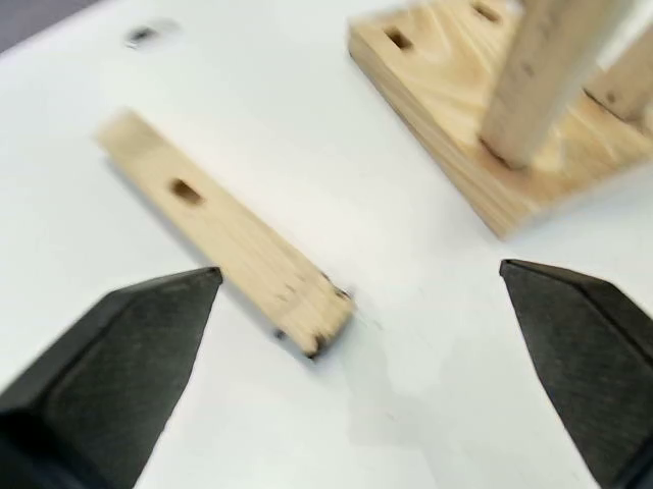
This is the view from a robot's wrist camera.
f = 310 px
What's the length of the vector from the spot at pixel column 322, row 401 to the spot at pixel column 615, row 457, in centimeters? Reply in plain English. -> Taking depth into account, the spot at pixel column 322, row 401 and the spot at pixel column 615, row 457 are 12.5 centimeters apart.
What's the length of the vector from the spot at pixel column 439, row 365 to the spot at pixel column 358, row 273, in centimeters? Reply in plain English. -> Taking depth into account, the spot at pixel column 439, row 365 and the spot at pixel column 358, row 273 are 6.9 centimeters apart.
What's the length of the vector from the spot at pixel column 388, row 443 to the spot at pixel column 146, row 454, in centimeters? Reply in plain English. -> Taking depth into account, the spot at pixel column 388, row 443 and the spot at pixel column 146, row 454 are 11.8 centimeters apart.
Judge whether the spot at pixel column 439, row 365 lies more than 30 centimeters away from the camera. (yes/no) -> No
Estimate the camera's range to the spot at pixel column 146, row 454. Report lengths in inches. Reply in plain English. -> The spot at pixel column 146, row 454 is at a depth of 2.6 inches.
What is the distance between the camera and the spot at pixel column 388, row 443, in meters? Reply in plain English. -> The camera is separated from the spot at pixel column 388, row 443 by 0.152 meters.
